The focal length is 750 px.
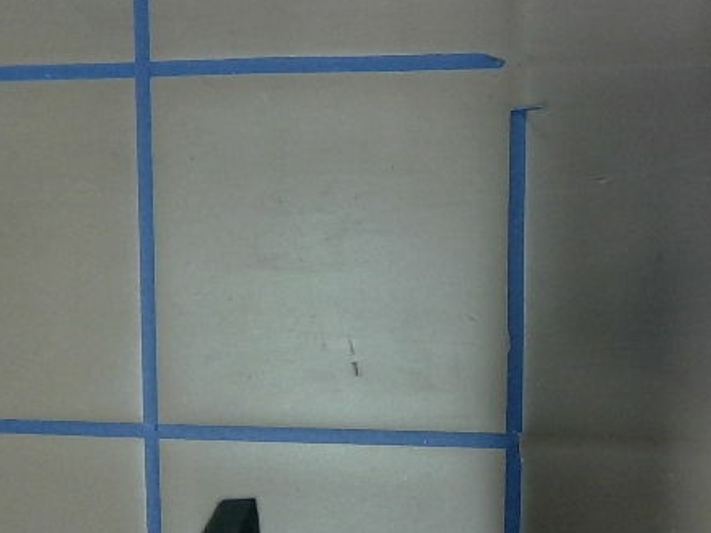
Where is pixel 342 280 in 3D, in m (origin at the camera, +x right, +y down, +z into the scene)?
(-0.008, 0.009, 0.480)

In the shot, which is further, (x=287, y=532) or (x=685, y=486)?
(x=287, y=532)

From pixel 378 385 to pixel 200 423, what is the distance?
0.121 metres

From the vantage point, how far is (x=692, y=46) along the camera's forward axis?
0.432 meters

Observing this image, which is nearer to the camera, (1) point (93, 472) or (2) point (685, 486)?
(2) point (685, 486)

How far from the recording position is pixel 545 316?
18.02 inches

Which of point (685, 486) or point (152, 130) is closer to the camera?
point (685, 486)

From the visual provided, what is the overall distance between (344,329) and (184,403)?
0.119 metres

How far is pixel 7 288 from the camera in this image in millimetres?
522

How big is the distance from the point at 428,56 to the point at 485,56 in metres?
0.035

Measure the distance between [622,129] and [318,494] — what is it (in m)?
0.300

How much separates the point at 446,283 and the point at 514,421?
3.82 inches

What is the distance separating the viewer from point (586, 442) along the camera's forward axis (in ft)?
1.503

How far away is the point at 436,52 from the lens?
0.460m

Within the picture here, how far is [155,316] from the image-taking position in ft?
1.654

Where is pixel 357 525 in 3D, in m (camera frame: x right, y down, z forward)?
(0.001, 0.169, 0.488)

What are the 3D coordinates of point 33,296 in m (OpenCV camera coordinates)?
(-0.214, 0.020, 0.519)

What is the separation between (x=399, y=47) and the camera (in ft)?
1.523

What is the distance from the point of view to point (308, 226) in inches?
18.96

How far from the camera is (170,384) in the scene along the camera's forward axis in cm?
50.5

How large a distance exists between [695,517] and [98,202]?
0.429 m
